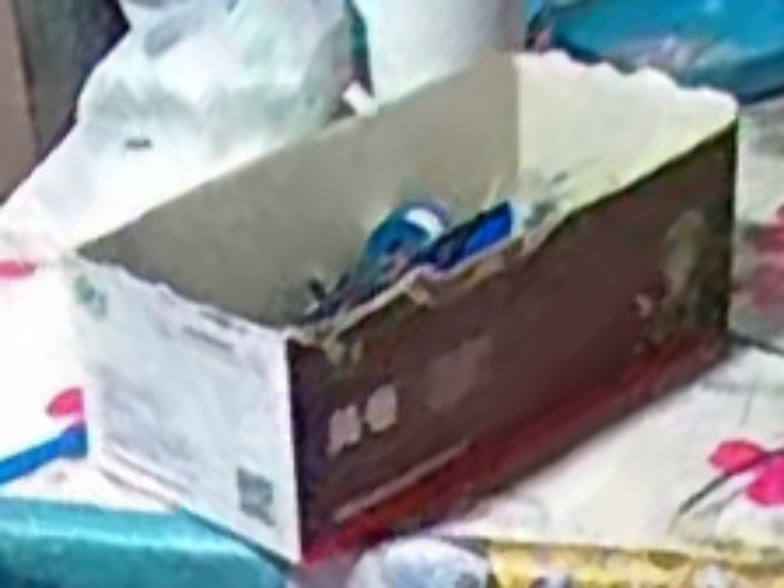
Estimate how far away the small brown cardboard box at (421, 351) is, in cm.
85.4
